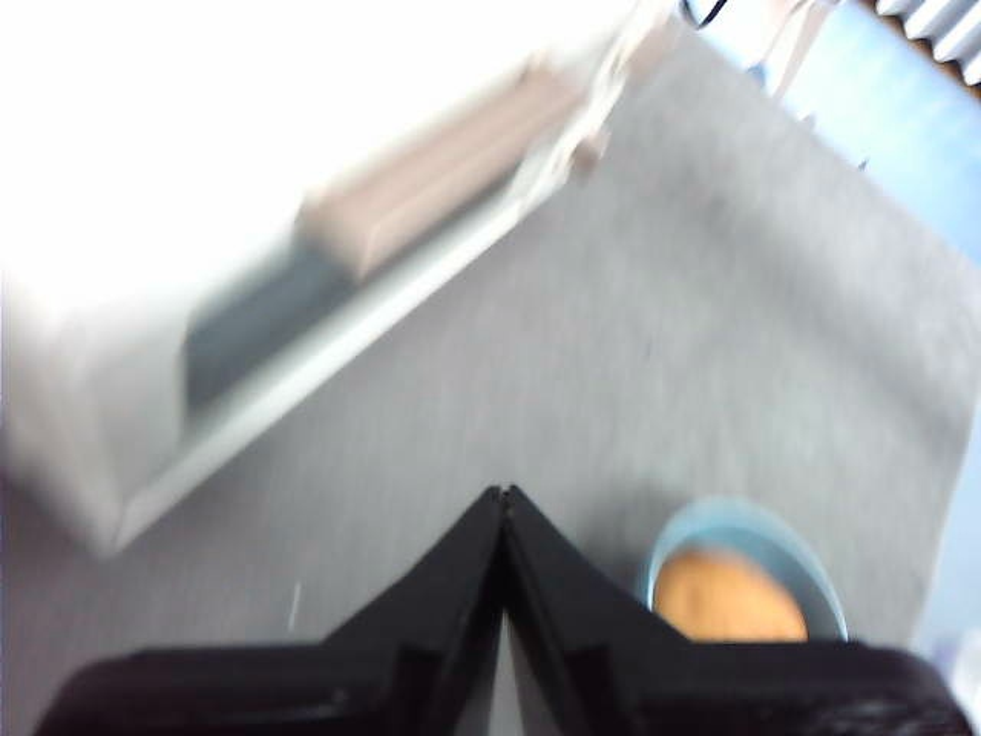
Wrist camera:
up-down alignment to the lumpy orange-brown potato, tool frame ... Down: 165 mm
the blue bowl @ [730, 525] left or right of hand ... Right
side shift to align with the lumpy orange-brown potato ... Right: 109 mm
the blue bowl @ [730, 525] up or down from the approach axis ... Down
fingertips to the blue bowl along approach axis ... 234 mm
